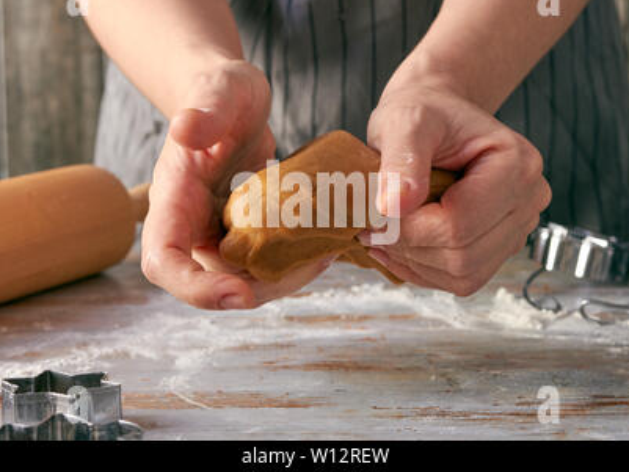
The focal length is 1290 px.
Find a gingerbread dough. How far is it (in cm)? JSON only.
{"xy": [305, 240], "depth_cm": 73.1}
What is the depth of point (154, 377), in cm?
75.1
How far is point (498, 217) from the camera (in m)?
0.769
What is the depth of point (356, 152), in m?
0.744
